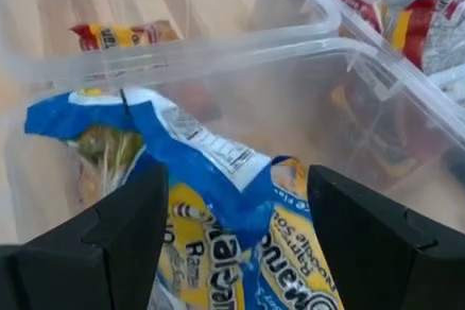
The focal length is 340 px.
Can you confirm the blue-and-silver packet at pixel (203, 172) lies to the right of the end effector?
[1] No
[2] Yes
[1]
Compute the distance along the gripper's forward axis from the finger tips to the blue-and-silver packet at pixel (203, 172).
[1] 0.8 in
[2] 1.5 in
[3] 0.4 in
[1]
